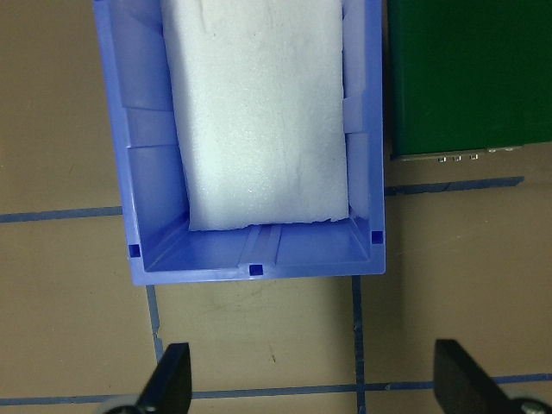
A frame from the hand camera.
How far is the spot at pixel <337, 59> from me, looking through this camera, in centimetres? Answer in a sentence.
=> The spot at pixel <337, 59> appears at a camera distance of 38.3 centimetres.
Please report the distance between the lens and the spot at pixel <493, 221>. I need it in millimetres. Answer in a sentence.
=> The distance between the lens and the spot at pixel <493, 221> is 439 millimetres.
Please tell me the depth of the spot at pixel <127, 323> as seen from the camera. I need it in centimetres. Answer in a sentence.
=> From where the picture was taken, the spot at pixel <127, 323> is about 47.9 centimetres away.
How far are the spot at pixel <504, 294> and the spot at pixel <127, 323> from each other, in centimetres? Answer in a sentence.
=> The spot at pixel <127, 323> lies at a distance from the spot at pixel <504, 294> of about 44.0 centimetres.
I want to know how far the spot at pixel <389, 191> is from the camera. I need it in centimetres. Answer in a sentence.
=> From the lens, the spot at pixel <389, 191> is about 43.7 centimetres away.
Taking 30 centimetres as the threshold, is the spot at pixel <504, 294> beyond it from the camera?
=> Yep
